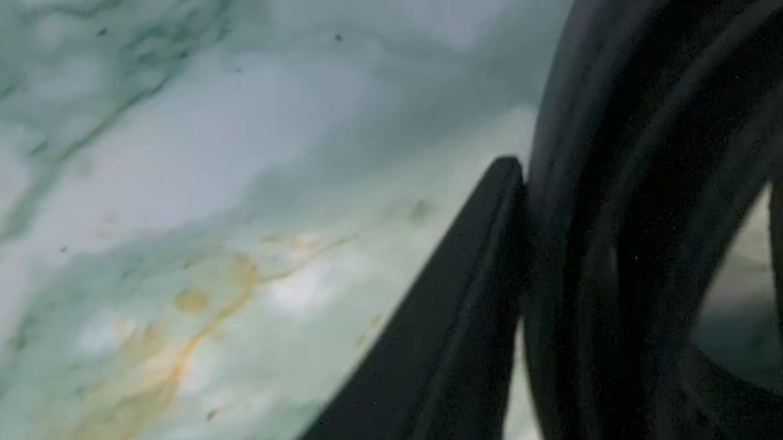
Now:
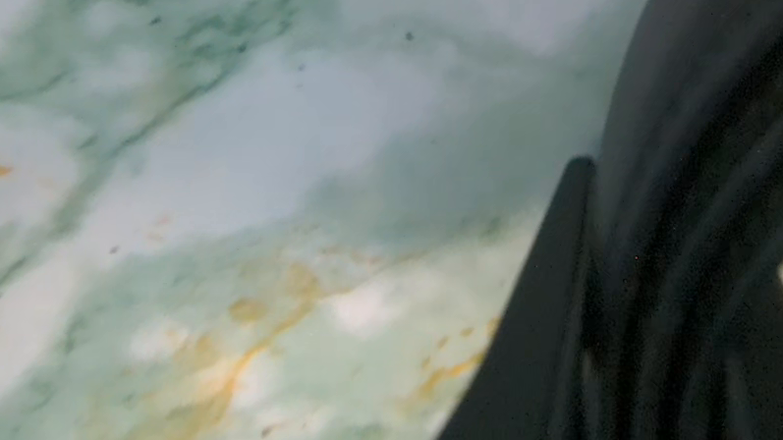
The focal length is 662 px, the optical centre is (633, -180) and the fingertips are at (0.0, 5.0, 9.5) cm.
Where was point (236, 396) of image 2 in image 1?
[182, 383]
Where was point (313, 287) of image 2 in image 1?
[254, 274]
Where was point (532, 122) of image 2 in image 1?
[454, 111]
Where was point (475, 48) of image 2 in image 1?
[399, 46]
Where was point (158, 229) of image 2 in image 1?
[106, 227]
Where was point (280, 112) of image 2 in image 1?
[220, 112]
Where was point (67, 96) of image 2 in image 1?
[19, 106]
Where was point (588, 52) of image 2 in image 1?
[502, 46]
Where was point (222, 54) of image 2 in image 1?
[165, 60]
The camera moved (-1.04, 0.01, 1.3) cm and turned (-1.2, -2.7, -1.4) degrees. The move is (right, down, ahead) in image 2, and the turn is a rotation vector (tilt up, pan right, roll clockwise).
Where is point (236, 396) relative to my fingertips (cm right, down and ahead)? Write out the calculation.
Same point in image 1: (182, 383)
Lens distortion: small
Without the rotation = (182, 383) rotated by (1.2, 2.7, 1.4) degrees = (221, 333)
Disparity in y = 333 - 396 = -63 px
Pixels from centre = 333 - (-180) = 513 px
Depth = (focal length * move down - pixels from centre * move ahead) / disparity = (662 * 0.01 - 513 * 1.3) / (-63) = (6.62 - 666.9) / (-63) = -660.28 / (-63) = 10.5 cm
Right of the camera ≈ -6.3 cm
Down from the camera ≈ 8.6 cm
From the fingertips = (right, down, depth) - fingertips = (-6.3, 8.6, 10.5) - (0.0, 5.0, 9.5) = (-6.3, 3.6, 1.0) cm
Would closing now pinch that exact spot? no
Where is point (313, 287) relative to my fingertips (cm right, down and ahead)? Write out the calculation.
Same point in image 1: (254, 274)
Lens distortion: small
Without the rotation = (254, 274) rotated by (1.2, 2.7, 1.4) degrees = (289, 234)
Disparity in y = 234 - 287 = -53 px
Pixels from centre = 234 - (-180) = 414 px
Depth = (focal length * move down - pixels from centre * move ahead) / disparity = (662 * 0.01 - 414 * 1.3) / (-53) = (6.62 - 538.2) / (-53) = -531.58 / (-53) = 10.0 cm
Right of the camera ≈ -4.9 cm
Down from the camera ≈ 6.6 cm
From the fingertips = (right, down, depth) - fingertips = (-4.9, 6.6, 10.0) - (0.0, 5.0, 9.5) = (-4.9, 1.6, 0.5) cm
Would closing now pinch that exact spot? maybe
